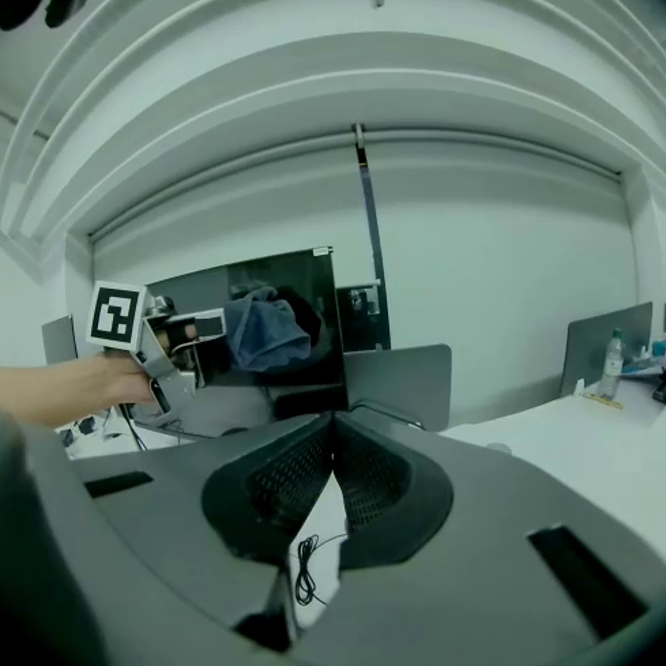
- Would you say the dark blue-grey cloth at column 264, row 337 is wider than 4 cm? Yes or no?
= Yes.
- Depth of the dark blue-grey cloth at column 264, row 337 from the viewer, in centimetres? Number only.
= 22.7
